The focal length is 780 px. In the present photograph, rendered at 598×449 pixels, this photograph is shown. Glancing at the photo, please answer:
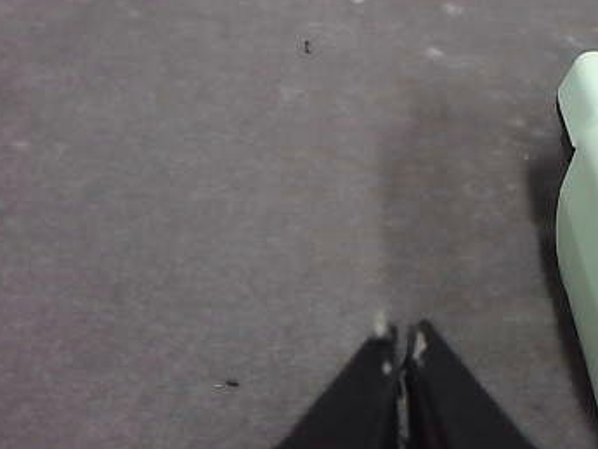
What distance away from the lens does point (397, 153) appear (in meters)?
0.372

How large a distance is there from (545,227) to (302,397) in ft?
0.453

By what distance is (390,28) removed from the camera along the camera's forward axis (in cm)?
48.1

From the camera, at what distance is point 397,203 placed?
1.120ft

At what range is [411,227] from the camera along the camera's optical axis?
0.329m

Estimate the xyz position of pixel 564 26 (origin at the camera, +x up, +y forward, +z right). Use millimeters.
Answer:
(132, 502, 176)

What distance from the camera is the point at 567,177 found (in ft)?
0.918

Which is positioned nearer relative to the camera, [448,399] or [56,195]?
[448,399]

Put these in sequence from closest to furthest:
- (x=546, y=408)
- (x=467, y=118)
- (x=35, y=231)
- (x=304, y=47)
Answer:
1. (x=546, y=408)
2. (x=35, y=231)
3. (x=467, y=118)
4. (x=304, y=47)

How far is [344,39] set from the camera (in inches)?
18.32

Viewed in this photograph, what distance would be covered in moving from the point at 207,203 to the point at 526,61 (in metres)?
0.232

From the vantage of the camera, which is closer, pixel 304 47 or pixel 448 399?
pixel 448 399

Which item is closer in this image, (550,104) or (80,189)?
(80,189)

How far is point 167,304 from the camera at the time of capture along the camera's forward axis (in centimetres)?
29.0

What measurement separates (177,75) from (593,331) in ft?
0.845

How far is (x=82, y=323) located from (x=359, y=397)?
20.2 cm

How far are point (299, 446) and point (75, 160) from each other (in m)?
0.288

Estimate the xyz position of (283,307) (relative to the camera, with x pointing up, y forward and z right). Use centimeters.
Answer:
(-3.0, 29.0, -0.5)

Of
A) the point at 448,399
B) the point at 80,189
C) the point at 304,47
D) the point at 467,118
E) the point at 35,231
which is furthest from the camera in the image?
the point at 304,47

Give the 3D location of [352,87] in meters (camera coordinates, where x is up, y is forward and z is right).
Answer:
(0.074, 0.420, 0.028)

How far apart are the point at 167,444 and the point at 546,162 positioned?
0.224 metres

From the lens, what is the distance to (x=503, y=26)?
0.495 m

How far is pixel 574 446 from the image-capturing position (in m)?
0.247
